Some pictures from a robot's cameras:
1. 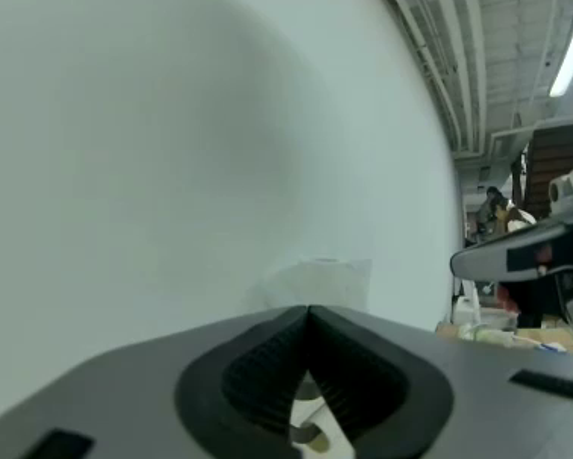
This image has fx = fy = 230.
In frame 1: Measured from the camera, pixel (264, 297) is twenty-five centimetres away.
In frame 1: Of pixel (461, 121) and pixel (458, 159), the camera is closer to pixel (461, 121).
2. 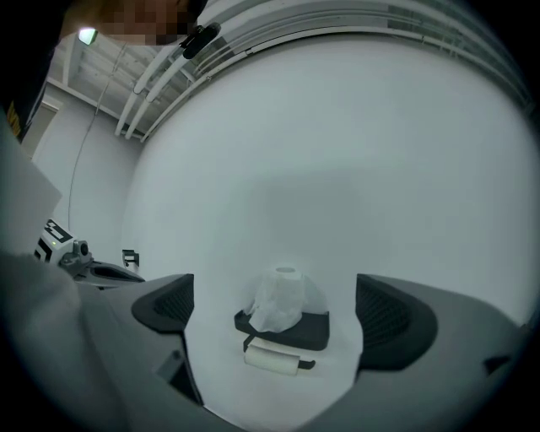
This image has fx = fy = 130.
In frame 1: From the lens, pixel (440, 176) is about one hundred thirty-four centimetres away.
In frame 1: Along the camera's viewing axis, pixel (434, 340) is seven centimetres out.
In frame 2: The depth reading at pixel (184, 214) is forty-four centimetres.
